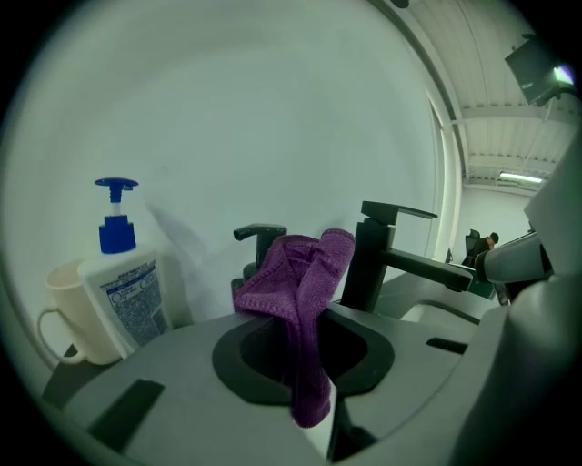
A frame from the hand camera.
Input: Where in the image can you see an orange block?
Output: No orange block in this image.
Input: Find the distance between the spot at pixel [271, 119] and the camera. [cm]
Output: 13.8 cm.
